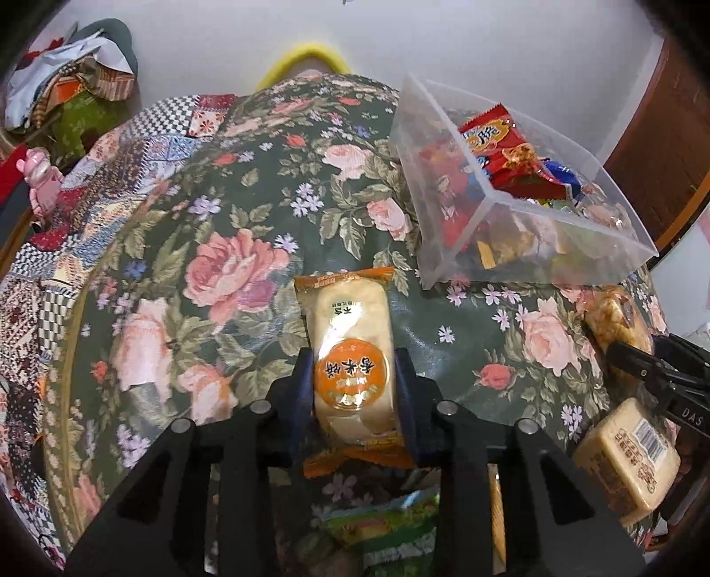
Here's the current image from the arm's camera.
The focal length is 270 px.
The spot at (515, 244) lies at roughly 123 mm from the camera.
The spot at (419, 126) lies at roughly 157 mm from the camera.
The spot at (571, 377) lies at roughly 131 mm from the camera.
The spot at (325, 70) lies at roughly 930 mm from the camera.
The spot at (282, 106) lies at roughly 301 mm from the camera.
